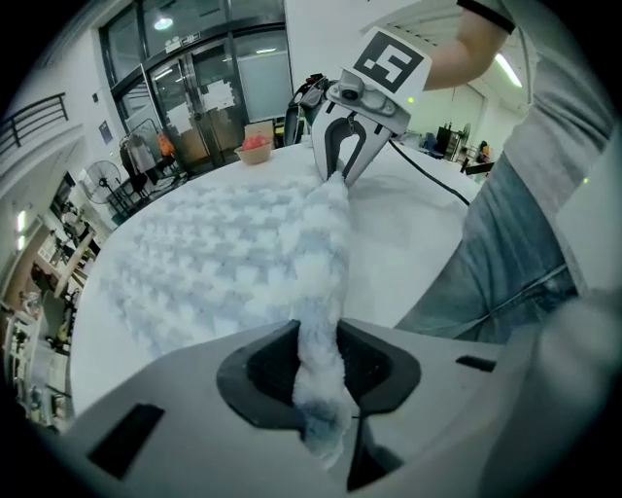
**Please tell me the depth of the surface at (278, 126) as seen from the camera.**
245.7 cm

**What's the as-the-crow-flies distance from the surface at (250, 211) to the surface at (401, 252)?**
21.6 cm

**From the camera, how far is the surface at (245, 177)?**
34.4 cm

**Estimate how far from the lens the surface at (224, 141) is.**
251.2 cm

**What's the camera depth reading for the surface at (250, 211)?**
20.5 cm

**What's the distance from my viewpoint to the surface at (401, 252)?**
17.0 cm

